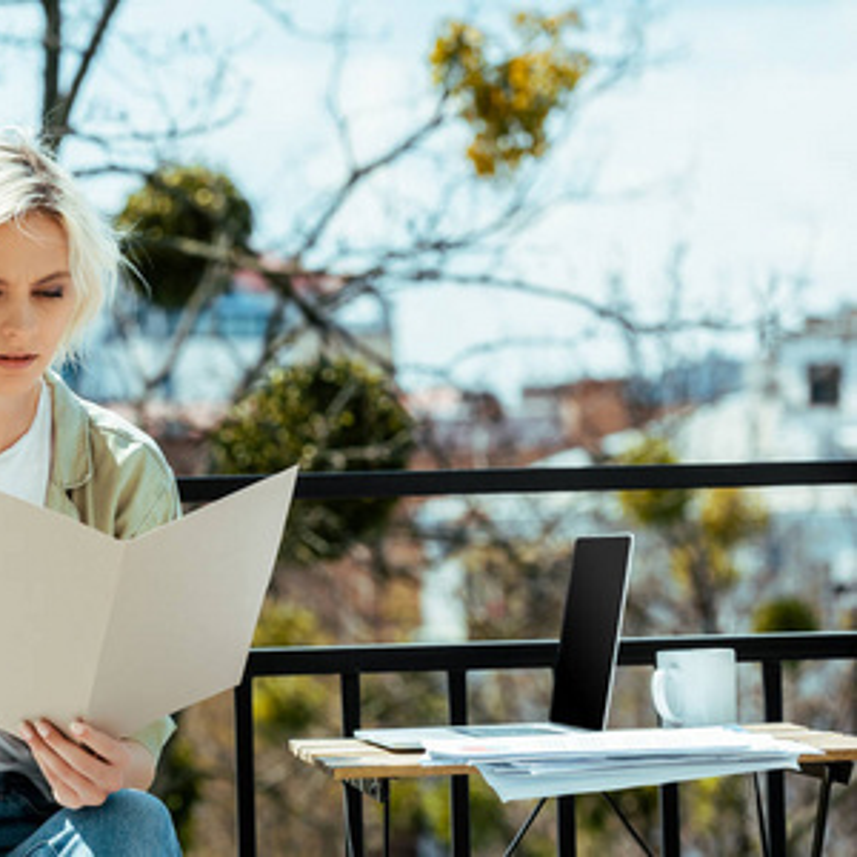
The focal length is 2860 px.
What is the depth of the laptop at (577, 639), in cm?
357.1
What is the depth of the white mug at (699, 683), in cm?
347.5
